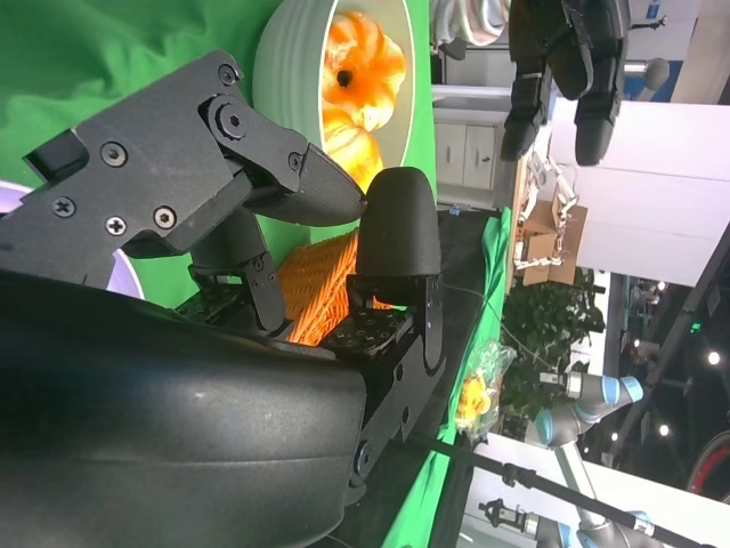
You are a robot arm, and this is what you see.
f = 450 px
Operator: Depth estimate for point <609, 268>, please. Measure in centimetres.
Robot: 258
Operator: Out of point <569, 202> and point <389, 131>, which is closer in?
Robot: point <389, 131>
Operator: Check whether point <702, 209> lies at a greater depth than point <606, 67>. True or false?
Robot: True
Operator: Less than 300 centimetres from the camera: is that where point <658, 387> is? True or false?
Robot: False
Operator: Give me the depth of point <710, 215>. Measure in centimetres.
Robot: 219
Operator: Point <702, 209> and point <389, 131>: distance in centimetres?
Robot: 235
